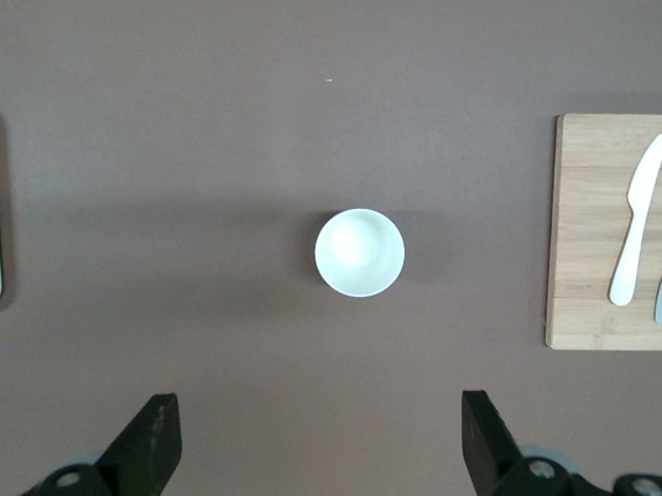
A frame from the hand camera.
**Question:** Fingertips to the white plastic knife at (644, 179): how far? Roughly is fine. Tell me briefly.
**Answer:** roughly 43 cm

